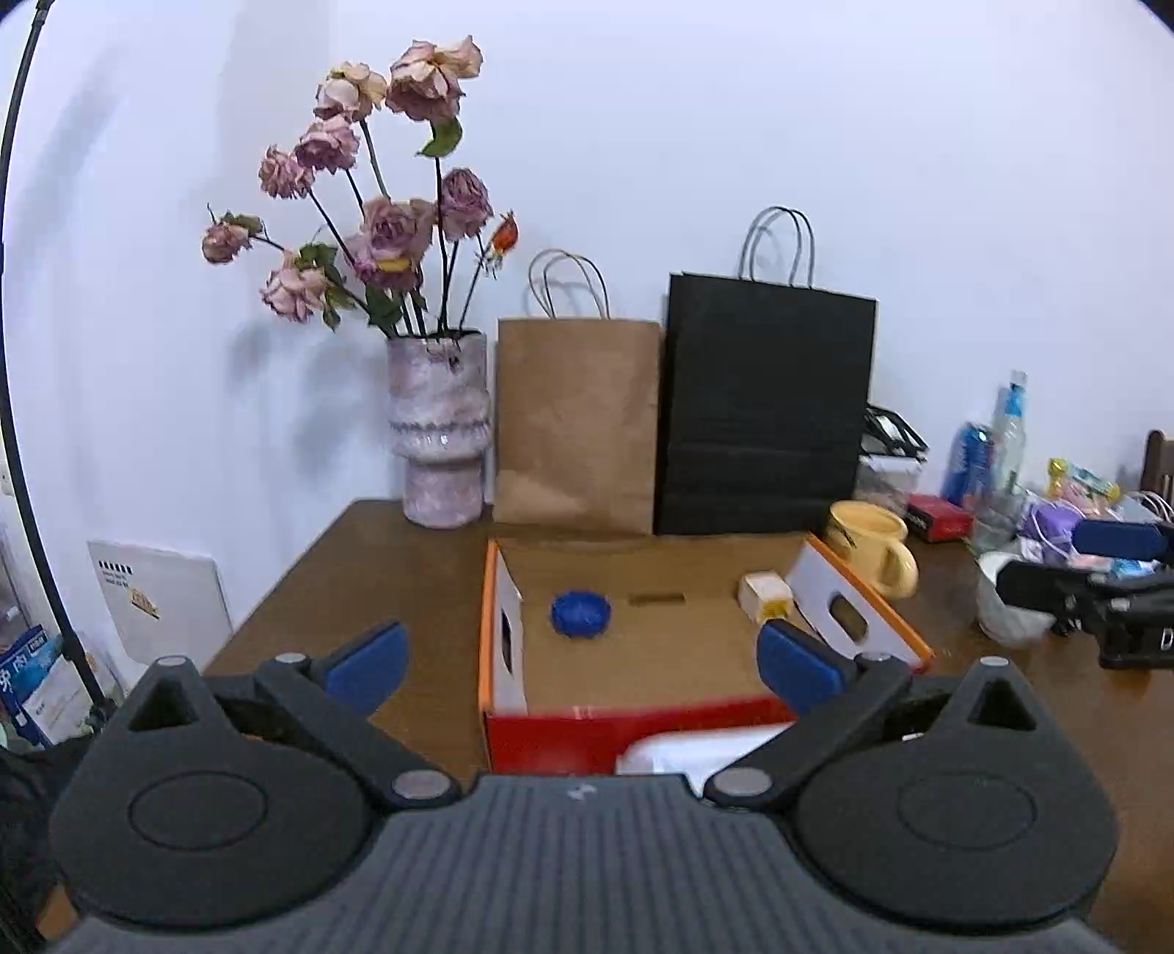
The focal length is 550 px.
the brown paper bag at (x=577, y=382) size along longest axis: 352 millimeters
the brown paper bag at (x=577, y=382)_width: 205 millimeters
